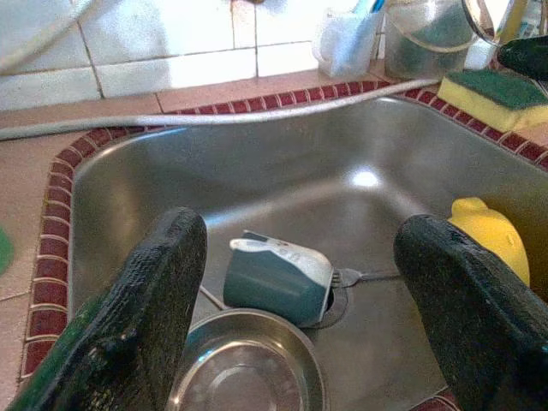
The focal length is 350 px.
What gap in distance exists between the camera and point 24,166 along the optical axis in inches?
11.12

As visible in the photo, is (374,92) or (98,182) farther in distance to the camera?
(374,92)

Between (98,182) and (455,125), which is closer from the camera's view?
(98,182)

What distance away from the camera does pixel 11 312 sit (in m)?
0.18

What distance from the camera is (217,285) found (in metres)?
0.37

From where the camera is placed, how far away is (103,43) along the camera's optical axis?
35.6 cm

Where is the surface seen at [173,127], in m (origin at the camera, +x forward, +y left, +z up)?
(0.355, 0.106, 0.079)

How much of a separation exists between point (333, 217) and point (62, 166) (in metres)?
0.31

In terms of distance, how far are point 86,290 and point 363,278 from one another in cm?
28.2

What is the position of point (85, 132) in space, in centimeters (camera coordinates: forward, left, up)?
(32.9, 18.2, 6.8)

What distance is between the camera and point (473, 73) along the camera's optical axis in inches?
15.53

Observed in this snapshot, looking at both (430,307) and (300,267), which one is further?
(300,267)

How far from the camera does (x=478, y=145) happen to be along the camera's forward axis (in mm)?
362

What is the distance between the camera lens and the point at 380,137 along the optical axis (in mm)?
451

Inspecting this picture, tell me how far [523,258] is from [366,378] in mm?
173

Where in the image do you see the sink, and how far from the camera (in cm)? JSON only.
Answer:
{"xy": [364, 178], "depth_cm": 48.9}

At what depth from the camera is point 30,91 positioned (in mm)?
353

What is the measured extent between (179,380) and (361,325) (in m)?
0.18
